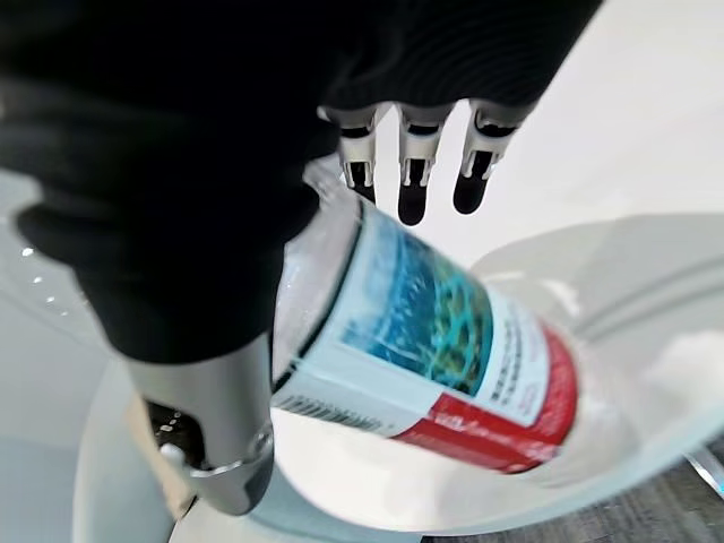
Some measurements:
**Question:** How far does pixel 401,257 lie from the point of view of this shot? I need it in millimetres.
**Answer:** Roughly 76 mm from the viewpoint.

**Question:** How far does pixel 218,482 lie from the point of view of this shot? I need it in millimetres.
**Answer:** Roughly 67 mm from the viewpoint.

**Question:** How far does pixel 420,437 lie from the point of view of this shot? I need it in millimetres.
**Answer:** Roughly 89 mm from the viewpoint.

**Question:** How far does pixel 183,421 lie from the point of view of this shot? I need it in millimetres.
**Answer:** Roughly 60 mm from the viewpoint.

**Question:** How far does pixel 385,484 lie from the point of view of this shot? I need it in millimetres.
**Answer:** Roughly 174 mm from the viewpoint.

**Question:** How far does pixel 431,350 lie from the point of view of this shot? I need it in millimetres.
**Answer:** Roughly 77 mm from the viewpoint.

